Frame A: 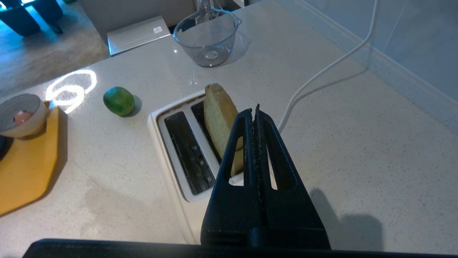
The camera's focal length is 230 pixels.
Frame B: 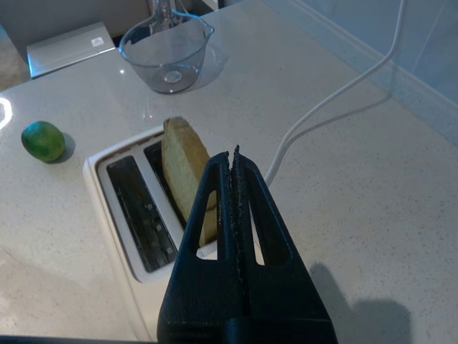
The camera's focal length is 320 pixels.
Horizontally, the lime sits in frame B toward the left.
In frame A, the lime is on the left.
